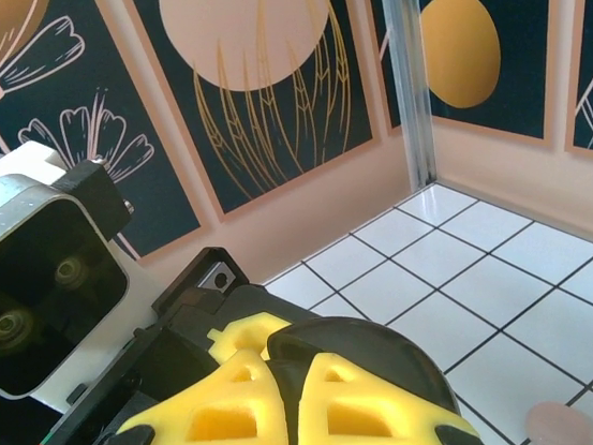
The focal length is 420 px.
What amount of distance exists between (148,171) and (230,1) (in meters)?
0.263

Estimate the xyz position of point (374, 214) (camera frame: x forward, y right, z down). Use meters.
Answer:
(0.842, 0.154, -0.015)

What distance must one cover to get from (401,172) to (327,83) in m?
0.251

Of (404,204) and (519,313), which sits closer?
(519,313)

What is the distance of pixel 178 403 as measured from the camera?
7.0cm

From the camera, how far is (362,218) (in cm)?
83.1

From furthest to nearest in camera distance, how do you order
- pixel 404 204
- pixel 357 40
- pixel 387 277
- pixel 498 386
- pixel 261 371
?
pixel 404 204
pixel 357 40
pixel 387 277
pixel 498 386
pixel 261 371

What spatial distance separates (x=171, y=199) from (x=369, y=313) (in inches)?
13.26

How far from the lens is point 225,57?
605mm

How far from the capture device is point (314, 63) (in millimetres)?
676

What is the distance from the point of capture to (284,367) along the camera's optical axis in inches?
3.30

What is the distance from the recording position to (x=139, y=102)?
571 mm

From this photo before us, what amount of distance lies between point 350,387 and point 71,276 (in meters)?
0.087

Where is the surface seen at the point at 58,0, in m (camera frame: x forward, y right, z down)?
(0.486, -0.280, -0.261)

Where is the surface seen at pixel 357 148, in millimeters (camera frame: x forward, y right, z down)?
(775, 111, -134)

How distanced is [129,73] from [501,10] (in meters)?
0.503

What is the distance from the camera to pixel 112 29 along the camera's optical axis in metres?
0.524

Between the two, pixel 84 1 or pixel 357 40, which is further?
pixel 357 40

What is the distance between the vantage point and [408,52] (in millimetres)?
724

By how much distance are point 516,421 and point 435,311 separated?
0.163m

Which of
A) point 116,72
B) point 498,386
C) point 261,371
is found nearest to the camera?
point 261,371

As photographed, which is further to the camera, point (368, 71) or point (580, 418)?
point (368, 71)

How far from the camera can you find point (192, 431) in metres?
0.065
